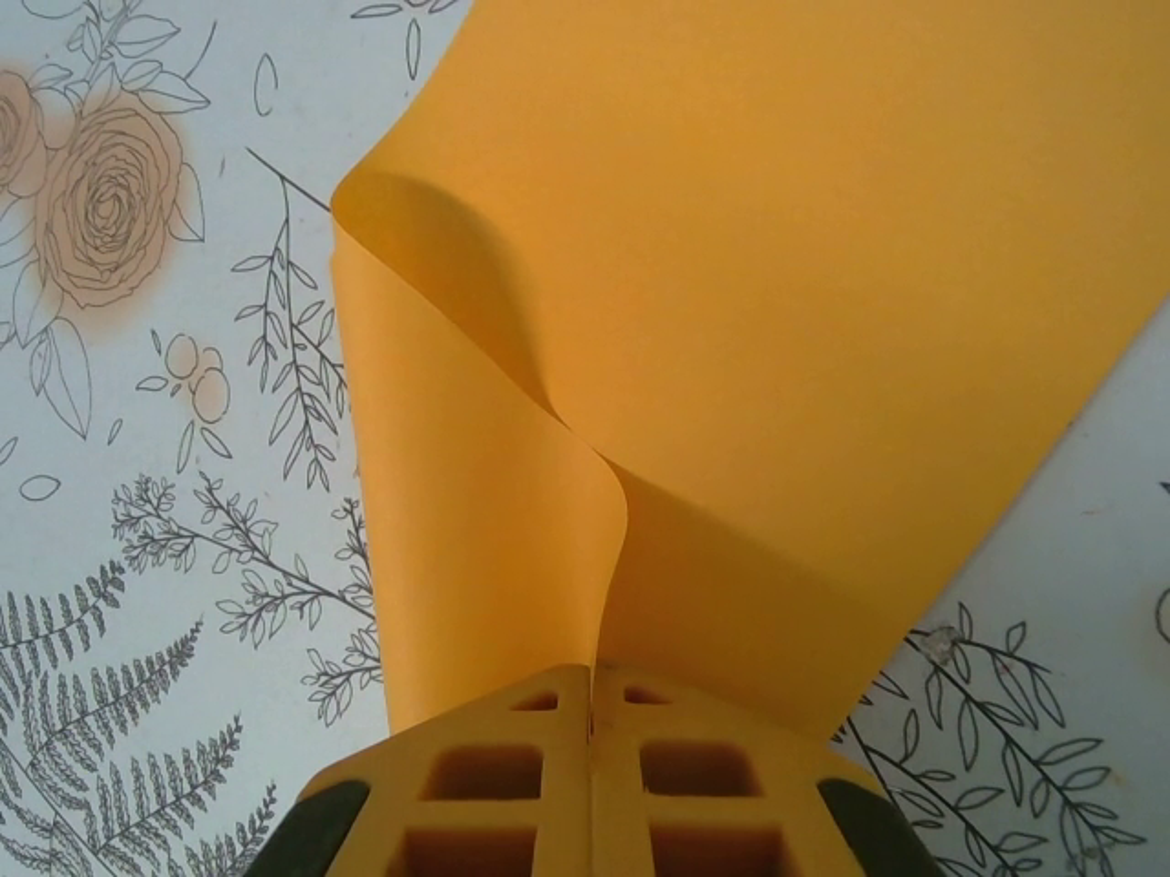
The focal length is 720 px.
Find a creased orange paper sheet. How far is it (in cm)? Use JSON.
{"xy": [728, 302], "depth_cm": 8.9}
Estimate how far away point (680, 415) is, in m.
0.091
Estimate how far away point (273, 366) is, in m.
0.120
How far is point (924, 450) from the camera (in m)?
0.080
